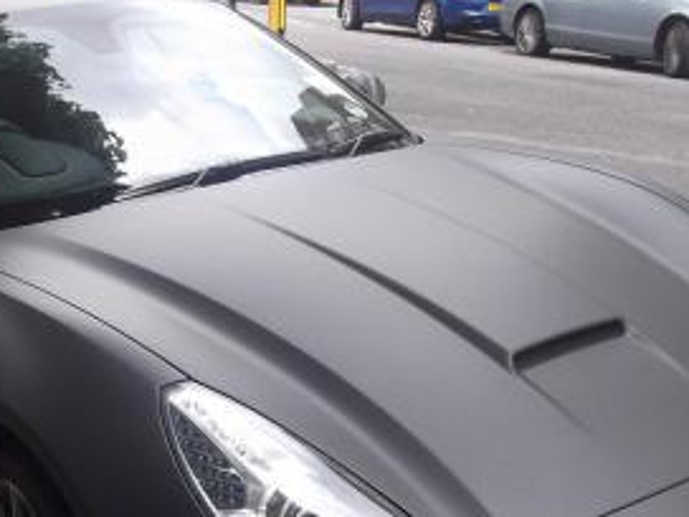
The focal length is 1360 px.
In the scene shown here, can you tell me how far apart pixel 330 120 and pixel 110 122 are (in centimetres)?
64

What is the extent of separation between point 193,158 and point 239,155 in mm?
122

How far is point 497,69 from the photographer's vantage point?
656 inches

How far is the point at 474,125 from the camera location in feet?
37.5

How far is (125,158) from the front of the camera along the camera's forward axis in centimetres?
313

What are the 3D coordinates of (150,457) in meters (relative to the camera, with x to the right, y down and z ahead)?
(-0.31, 0.31, 2.12)

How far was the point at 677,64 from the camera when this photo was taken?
53.1ft

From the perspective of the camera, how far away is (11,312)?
2.50m

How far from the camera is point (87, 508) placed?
216cm

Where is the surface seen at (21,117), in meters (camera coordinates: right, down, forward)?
(-0.76, -0.33, 3.19)

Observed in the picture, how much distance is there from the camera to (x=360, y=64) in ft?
55.1

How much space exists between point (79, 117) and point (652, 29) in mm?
14197

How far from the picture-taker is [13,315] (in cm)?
248

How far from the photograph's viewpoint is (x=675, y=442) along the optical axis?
2264mm

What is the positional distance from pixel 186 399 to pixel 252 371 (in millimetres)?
131

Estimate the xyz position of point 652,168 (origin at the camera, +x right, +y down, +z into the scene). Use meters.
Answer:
(1.98, -0.57, 9.15)
